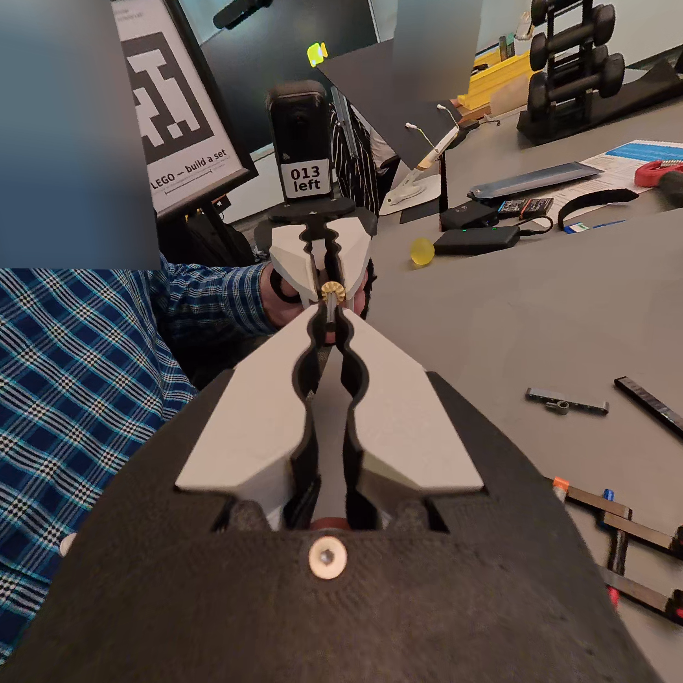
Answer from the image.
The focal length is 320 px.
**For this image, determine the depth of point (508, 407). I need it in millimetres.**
288 mm

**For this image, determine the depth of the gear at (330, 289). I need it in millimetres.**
157 mm

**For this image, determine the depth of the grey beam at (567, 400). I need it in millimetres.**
265 mm

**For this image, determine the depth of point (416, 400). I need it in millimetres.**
85 mm

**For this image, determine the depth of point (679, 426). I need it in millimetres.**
222 mm

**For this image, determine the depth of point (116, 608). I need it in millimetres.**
43 mm

